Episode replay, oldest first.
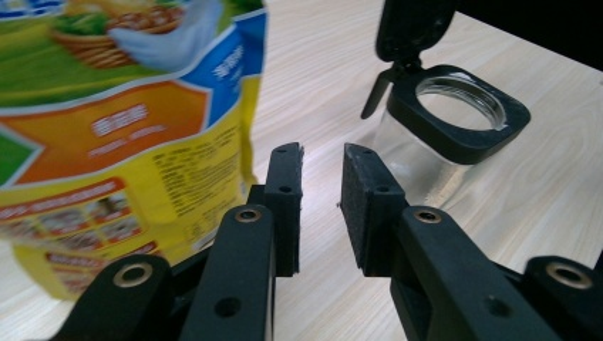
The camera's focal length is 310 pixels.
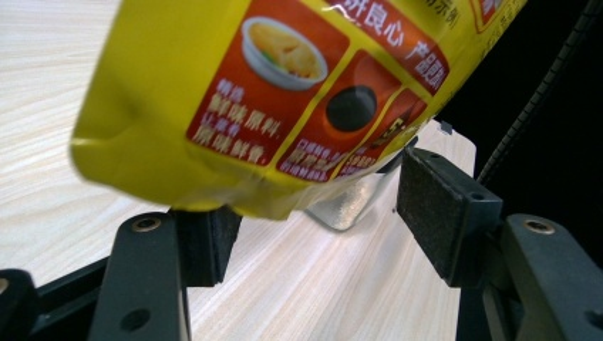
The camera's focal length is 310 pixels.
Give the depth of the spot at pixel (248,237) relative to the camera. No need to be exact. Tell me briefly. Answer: I'd estimate 8 inches.
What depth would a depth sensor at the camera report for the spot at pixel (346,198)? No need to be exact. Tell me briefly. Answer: Maybe 9 inches.
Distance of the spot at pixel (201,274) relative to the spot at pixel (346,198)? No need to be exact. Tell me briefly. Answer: I'd say 6 inches.
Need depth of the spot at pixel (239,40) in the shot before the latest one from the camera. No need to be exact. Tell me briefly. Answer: Estimated at 5 inches.
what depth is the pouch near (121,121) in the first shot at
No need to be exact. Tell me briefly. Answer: Its depth is about 4 inches.
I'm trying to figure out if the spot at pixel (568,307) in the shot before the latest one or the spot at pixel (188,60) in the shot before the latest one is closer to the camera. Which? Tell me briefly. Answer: The spot at pixel (568,307) in the shot before the latest one sits closer.
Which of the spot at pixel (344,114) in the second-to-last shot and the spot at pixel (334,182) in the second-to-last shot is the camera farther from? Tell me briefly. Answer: The spot at pixel (344,114) in the second-to-last shot is more distant.
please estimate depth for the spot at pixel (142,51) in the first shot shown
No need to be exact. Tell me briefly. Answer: About 4 inches from the camera.
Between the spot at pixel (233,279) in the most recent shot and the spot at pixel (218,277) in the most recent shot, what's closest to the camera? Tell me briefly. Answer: The spot at pixel (218,277) in the most recent shot is in front.
